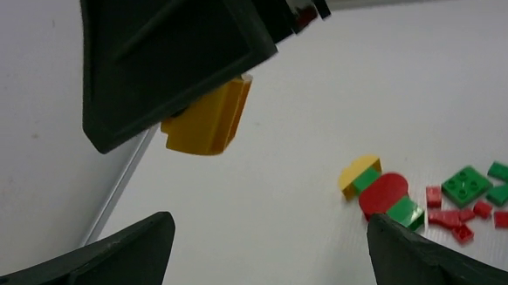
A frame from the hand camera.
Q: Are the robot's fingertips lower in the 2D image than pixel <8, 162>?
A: yep
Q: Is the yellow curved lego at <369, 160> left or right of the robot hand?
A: right
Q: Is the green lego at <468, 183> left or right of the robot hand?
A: right
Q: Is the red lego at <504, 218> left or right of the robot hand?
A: right
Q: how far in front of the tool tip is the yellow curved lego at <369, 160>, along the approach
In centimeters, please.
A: approx. 20.6 cm
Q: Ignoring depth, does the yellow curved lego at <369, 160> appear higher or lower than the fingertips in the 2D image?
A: higher
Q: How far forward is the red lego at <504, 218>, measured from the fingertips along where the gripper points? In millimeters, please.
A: approx. 116 mm
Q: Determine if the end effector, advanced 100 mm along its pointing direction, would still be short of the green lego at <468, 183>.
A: yep
